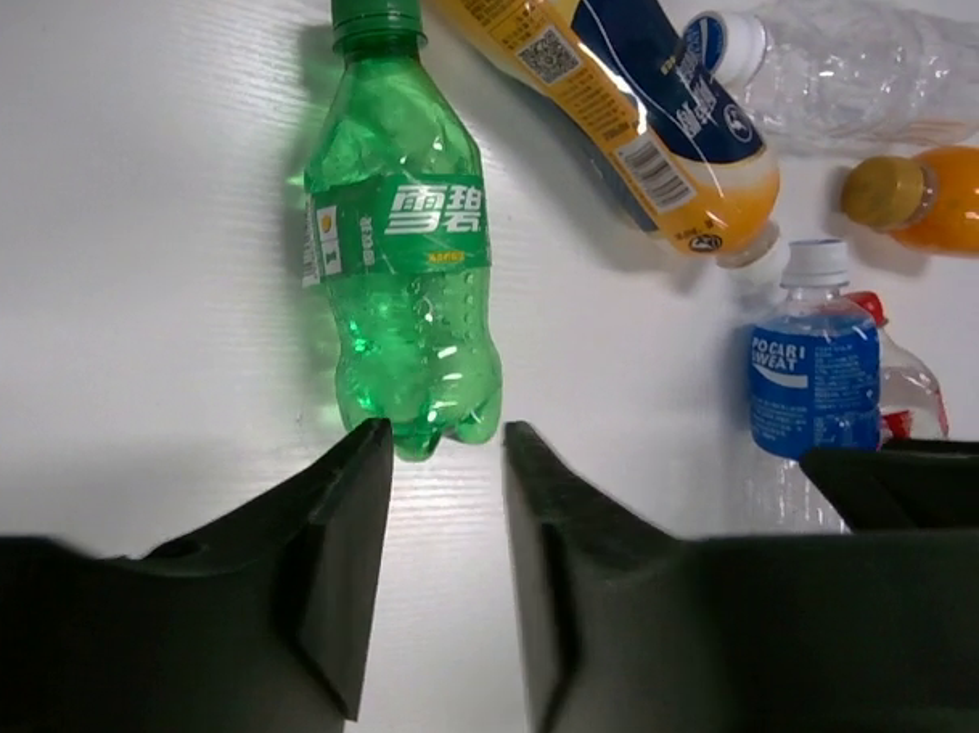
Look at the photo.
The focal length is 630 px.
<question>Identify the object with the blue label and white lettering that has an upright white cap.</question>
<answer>Pocari Sweat bottle</answer>
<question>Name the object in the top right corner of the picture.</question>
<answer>clear plastic bottle with a white cap</answer>
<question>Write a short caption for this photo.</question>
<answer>A gripper reaches toward a green soda bottle on a pale surface, with several other drink bottles to the right.</answer>
<question>Does the small orange bottle seen at <925, 201> appear on the left or right relative to the tool tip?</question>
<answer>right</answer>
<question>Ignoring left-right and up-down, how far ahead of the fingers along the gripper's axis is the small orange bottle seen at <925, 201>? Give it in centimetres. No need to be exact. Leave out the unit.</question>
<answer>21</answer>
